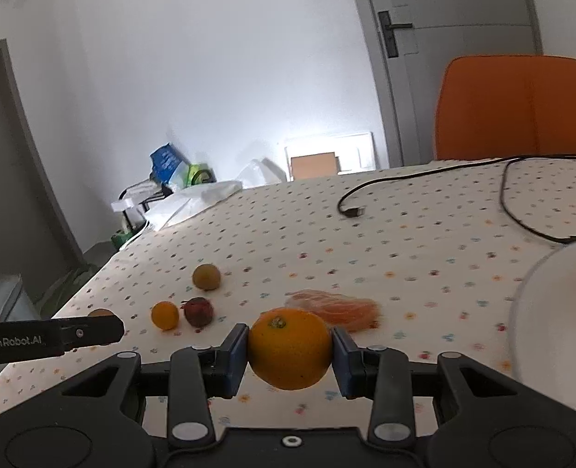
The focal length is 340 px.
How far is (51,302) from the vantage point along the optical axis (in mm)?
2078

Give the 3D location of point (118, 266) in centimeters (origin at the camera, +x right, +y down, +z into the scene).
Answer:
(-23.9, 4.3, 44.5)

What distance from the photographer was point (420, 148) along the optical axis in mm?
1613

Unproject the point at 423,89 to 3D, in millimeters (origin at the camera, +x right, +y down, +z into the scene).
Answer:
(644, -701, 1467)

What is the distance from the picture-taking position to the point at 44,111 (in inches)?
82.79

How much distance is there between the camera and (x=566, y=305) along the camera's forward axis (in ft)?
0.53

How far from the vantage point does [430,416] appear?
149mm

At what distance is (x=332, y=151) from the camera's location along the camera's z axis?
1731 millimetres

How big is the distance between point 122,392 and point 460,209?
1.197 feet

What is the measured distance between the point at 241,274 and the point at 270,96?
5.135 ft

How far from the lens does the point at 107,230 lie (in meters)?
2.50

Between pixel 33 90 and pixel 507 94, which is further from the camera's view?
pixel 33 90

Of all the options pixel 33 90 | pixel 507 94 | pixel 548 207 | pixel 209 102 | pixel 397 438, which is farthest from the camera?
pixel 33 90

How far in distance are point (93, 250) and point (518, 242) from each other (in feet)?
9.63

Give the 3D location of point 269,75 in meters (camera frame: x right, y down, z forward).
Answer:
(-0.097, -0.816, 1.653)

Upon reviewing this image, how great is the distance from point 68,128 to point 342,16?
6.690 ft

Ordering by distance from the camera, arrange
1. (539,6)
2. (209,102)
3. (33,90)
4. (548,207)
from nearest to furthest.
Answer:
(548,207) < (539,6) < (209,102) < (33,90)

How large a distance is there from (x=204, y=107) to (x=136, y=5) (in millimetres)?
823

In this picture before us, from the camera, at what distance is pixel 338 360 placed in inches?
4.28

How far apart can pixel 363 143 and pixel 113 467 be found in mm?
1757

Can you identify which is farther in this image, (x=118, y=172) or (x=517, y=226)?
(x=118, y=172)

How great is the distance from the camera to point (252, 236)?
1.363ft

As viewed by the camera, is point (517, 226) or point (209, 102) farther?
point (209, 102)
